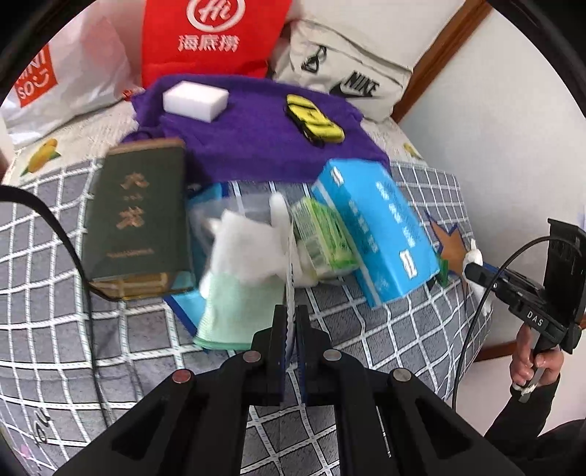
pixel (404, 319)/pixel (368, 118) farther from lens = Pixel (368, 118).
pixel (203, 334) camera depth = 15.1 centimetres.
distance pixel (368, 118) to pixel (404, 319) = 44.7 centimetres.
range to pixel (183, 126) = 23.2 centimetres.
pixel (311, 216) depth value = 19.7 centimetres.
pixel (203, 334)–pixel (311, 216) distance = 13.3 centimetres.
